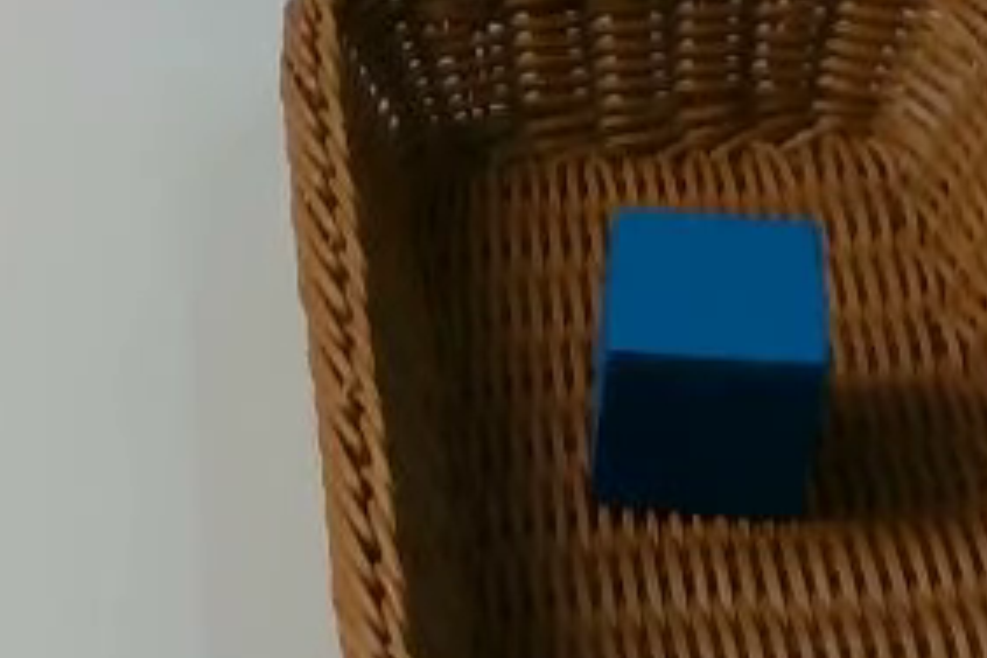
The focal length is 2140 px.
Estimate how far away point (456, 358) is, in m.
0.56
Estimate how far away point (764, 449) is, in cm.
49.8
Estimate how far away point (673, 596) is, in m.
0.50
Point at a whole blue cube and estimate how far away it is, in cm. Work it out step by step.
Location: (715, 302)
Opposite edges: (701, 514), (723, 214)
Size in pixels = sqrt((723 - 701)^2 + (514 - 214)^2) = 301 px
Actual size ≈ 7.1 cm
Distance from the camera = focal length * actual size / size in pixels = 2140 * 7.1 / 301 = 50.5 cm
